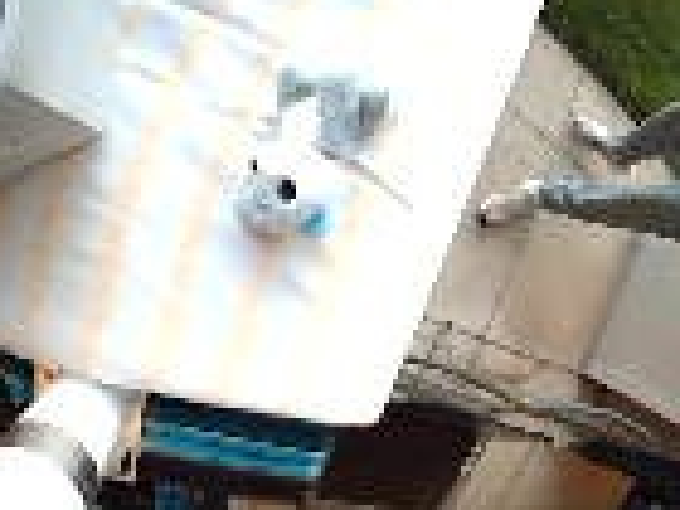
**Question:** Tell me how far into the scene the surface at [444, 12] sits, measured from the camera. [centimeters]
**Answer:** Maybe 33.6 centimeters.

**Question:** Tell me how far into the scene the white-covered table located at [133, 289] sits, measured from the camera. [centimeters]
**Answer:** Maybe 30.0 centimeters.

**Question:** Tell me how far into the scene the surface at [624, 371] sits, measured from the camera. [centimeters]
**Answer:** Maybe 126.3 centimeters.

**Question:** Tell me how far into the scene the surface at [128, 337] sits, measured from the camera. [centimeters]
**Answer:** Maybe 30.2 centimeters.

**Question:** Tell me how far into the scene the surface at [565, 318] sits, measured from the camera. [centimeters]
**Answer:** Maybe 139.1 centimeters.

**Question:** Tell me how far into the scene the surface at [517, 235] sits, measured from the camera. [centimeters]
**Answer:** Maybe 127.6 centimeters.

